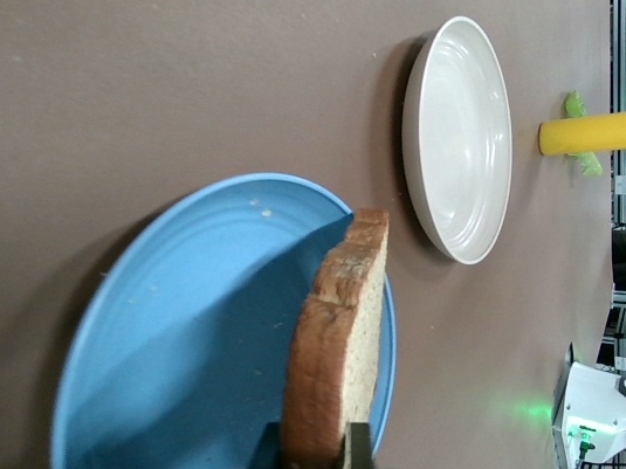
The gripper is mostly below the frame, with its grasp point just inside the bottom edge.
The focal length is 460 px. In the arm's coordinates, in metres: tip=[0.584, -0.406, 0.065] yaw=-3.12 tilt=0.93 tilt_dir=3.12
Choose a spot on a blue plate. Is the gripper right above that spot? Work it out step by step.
Blue plate: pixel (167, 390)
Going straight down, the gripper lands at: (210, 408)
Error right in the image ≈ -0.021 m
Error up in the image ≈ 0.014 m
Image right, in the arm's axes = (cos(yaw), sin(yaw)) = (cos(-3.12), sin(-3.12)) = (-1.000, -0.022)
Image up, in the arm's axes = (-sin(yaw), cos(yaw)) = (0.022, -1.000)
Move = error right * image right + error up * image up = -0.021 * (-1.000, -0.022) + 0.014 * (0.022, -1.000) = (0.021, -0.014) m
Target = tip + move = (0.584, -0.406) + (0.021, -0.014) = (0.605, -0.420) m
Length of the move = sqrt(0.021^2 + (-0.014)^2) = 0.025 m
Lined up (within 0.02 m)? 0.025 >= 0.02, so no
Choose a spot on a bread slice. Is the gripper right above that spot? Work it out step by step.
Bread slice: pixel (334, 378)
Going straight down, the gripper lands at: (210, 408)
Error right in the image ≈ -0.020 m, ignoring height (the point only appears right of the landing spot because of the viewpoint)
Error up in the image ≈ 0.037 m
Image right, in the arm's axes = (cos(yaw), sin(yaw)) = (cos(-3.12), sin(-3.12)) = (-1.000, -0.022)
Image up, in the arm's axes = (-sin(yaw), cos(yaw)) = (0.022, -1.000)
Move = error right * image right + error up * image up = -0.020 * (-1.000, -0.022) + 0.037 * (0.022, -1.000) = (0.021, -0.037) m
Target = tip + move = (0.584, -0.406) + (0.021, -0.037) = (0.605, -0.443) m
Length of the move = sqrt(0.021^2 + (-0.037)^2) = 0.043 m
Lined up (within 0.02 m)? 0.043 >= 0.02, so no
